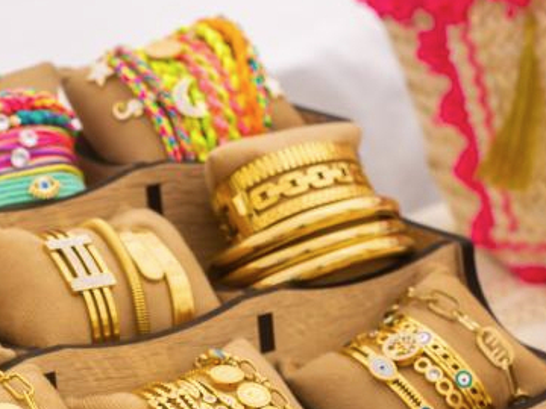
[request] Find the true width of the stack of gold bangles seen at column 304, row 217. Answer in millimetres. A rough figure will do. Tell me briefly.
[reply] 65mm wide.
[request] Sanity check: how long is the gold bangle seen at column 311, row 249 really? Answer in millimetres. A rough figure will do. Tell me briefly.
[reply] around 70mm
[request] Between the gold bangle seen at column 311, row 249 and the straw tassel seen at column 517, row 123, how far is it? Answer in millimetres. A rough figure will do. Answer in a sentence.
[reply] They're about 129mm apart.
